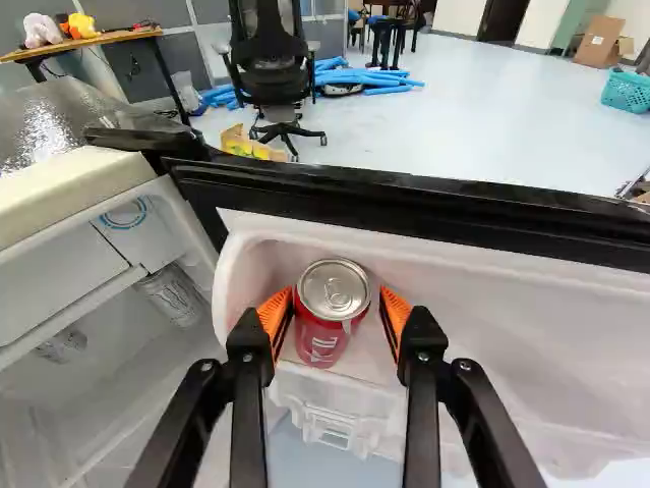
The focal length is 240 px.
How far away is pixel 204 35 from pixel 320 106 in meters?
1.27

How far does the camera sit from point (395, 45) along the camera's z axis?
3.00 m

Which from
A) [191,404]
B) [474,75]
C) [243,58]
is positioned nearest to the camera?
[191,404]

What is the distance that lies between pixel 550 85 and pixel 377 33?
236.9cm

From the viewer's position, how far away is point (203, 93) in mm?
2568

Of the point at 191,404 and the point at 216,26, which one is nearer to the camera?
the point at 191,404

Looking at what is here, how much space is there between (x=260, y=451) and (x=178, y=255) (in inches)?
11.93

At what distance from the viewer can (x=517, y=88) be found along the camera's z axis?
2.98 metres

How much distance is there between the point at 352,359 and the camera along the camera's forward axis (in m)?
0.23

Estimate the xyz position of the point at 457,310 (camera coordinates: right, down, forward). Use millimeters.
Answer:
(102, 51, 182)

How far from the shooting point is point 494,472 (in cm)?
8.0

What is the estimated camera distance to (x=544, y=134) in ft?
6.72

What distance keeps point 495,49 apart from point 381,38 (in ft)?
11.22

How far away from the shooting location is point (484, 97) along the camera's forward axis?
8.999 ft

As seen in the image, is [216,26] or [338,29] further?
[338,29]

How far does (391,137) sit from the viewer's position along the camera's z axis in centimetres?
206.6

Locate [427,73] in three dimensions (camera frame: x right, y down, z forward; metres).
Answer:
(1.454, -2.400, 3.443)
